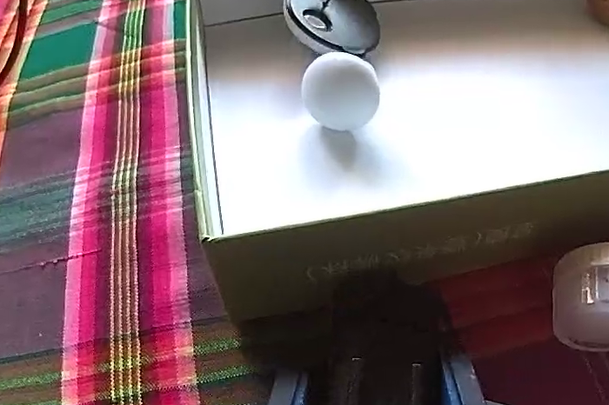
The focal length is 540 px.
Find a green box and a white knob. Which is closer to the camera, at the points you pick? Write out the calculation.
Green box: at (505, 235), depth ≈ 13.3 cm
White knob: at (340, 91), depth ≈ 16.0 cm
Comparison: 13.3 < 16.0
Closer to the camera: green box
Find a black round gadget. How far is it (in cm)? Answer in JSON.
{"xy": [331, 10], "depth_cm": 18.6}
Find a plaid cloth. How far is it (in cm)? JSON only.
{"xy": [24, 244], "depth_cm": 14.4}
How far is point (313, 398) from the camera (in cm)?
11.0
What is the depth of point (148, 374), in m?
0.12
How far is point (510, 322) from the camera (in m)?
0.14
